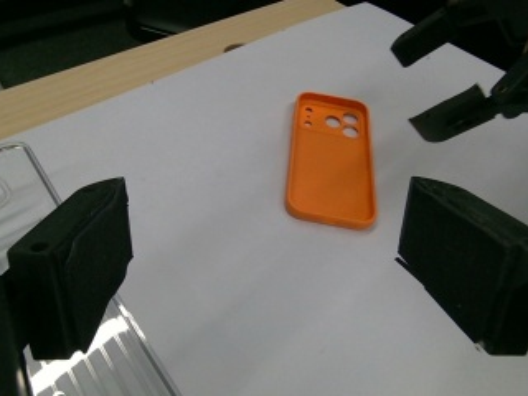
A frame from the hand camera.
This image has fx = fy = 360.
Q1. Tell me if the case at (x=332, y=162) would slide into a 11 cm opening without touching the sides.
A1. yes

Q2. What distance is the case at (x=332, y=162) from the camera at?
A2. 33.3 cm

